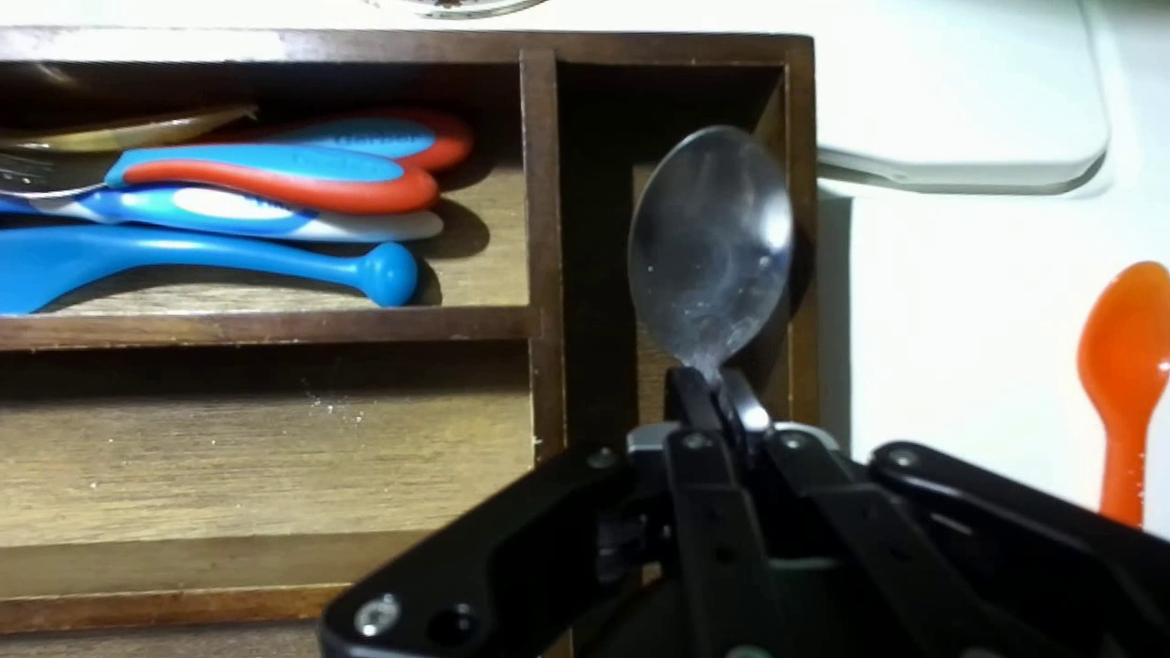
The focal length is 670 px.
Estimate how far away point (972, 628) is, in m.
0.073
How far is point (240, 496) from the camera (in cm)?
21.2
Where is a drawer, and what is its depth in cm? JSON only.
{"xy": [802, 100], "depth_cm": 17.7}
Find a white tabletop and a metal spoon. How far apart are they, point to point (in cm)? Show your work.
White tabletop: at (961, 321), depth ≈ 23.6 cm
Metal spoon: at (712, 241), depth ≈ 17.1 cm
Offset across the image ≈ 10.1 cm
Depth offset = 23.6 - 17.1 = 6.5 cm
Distance = sqrt(offset across the image^2 + depth offset^2) = sqrt(10.1^2 + 6.5^2) = 12.0 cm
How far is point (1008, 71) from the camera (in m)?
0.264
